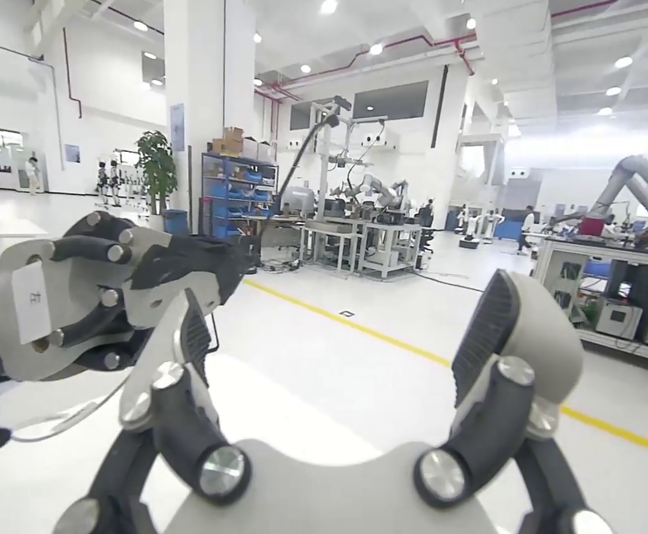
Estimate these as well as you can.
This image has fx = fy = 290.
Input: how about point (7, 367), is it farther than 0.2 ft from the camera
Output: yes
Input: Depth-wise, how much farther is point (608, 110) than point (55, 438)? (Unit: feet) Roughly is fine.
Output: It's 16 ft deeper.
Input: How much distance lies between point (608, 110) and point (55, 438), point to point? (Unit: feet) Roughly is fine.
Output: That's roughly 27 ft.
